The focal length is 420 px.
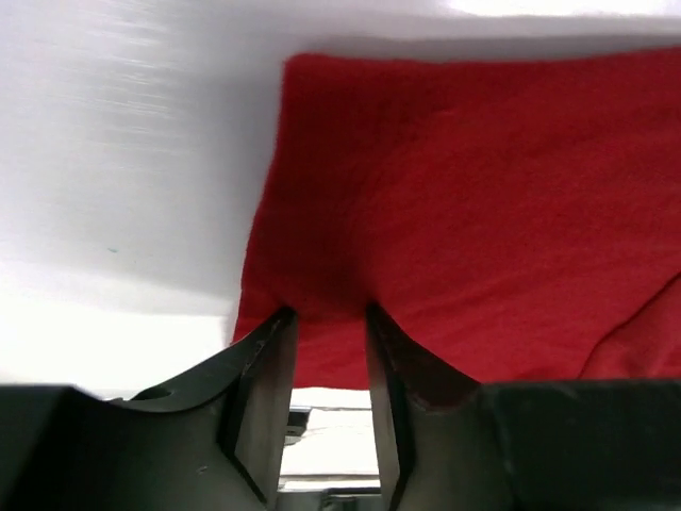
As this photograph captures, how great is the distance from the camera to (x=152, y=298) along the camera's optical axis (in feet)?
0.454

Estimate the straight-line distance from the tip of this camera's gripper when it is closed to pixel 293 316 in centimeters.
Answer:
1.9

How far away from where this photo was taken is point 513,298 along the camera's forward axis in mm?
140

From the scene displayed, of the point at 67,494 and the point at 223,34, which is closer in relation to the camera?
the point at 67,494

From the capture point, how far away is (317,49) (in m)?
0.066

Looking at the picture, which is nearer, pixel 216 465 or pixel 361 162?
pixel 216 465

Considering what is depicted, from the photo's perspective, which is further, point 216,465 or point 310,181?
point 310,181

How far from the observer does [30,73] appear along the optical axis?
0.229 ft

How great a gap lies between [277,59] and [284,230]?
48 millimetres

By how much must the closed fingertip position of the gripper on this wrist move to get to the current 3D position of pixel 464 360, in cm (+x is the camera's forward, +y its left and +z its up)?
(2.9, -5.8, -2.6)

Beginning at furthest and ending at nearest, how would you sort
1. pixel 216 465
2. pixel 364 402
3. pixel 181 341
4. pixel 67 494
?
pixel 364 402, pixel 181 341, pixel 216 465, pixel 67 494

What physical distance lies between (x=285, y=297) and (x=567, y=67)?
0.097 meters

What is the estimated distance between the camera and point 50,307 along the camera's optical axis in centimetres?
14.2

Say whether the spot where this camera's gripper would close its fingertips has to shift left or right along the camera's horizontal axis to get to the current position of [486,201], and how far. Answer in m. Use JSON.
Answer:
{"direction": "right", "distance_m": 0.041}

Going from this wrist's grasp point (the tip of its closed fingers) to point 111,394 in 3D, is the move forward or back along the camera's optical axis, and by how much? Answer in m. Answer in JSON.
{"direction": "forward", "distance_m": 0.081}

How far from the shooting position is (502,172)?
0.314 ft

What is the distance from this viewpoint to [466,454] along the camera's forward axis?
35 millimetres

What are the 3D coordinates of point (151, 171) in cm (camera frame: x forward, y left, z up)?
(9.0, 4.2, 1.9)

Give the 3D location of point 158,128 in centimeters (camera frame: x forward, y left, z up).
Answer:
(8.0, 3.6, 2.6)

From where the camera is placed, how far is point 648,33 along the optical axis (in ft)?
0.220

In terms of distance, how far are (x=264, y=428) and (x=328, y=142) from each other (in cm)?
6.1

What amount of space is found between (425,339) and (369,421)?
0.262ft

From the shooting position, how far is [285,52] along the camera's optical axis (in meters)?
0.066

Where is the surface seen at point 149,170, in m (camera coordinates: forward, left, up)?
(0.089, 0.042, 0.020)

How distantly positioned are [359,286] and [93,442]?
101mm

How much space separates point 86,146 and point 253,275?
56 millimetres

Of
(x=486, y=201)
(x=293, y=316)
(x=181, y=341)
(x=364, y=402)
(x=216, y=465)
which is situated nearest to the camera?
(x=216, y=465)
